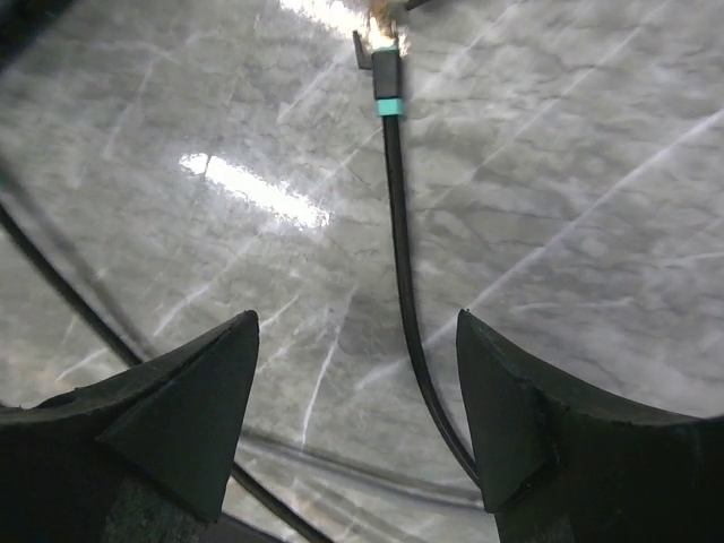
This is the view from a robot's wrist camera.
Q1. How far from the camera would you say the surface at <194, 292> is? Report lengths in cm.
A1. 19.9 cm.

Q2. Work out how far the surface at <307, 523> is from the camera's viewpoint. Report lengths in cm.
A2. 22.8 cm.

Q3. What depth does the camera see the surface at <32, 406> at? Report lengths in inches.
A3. 9.1 in.

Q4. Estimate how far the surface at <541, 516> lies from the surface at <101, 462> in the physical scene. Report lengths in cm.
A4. 7.1 cm.

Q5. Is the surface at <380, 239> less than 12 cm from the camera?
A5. Nope.

